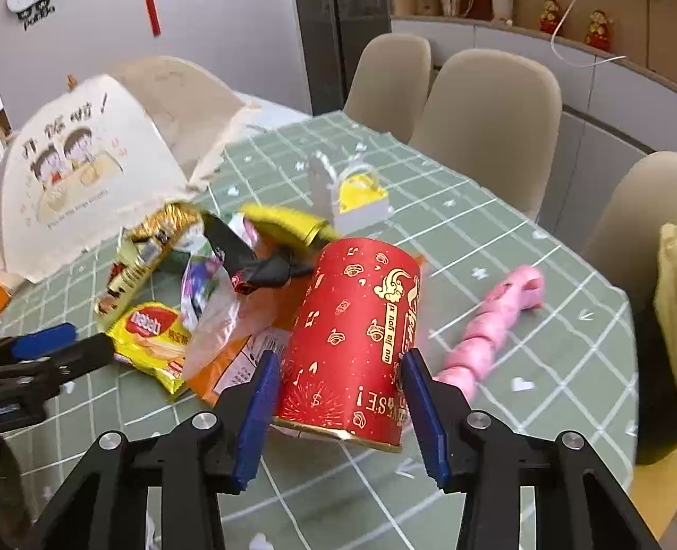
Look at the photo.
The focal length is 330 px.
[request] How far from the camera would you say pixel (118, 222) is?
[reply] Approximately 0.395 m.
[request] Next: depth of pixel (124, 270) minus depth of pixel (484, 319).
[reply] Approximately 0.053 m.
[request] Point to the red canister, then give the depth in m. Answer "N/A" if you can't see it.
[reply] (356, 340), 0.115 m
